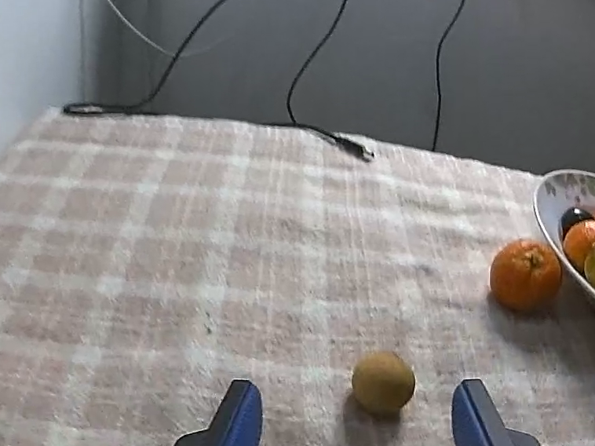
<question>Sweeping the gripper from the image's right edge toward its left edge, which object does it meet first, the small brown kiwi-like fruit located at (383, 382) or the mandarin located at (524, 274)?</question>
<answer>the mandarin</answer>
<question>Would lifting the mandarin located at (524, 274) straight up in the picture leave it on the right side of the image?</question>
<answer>yes</answer>
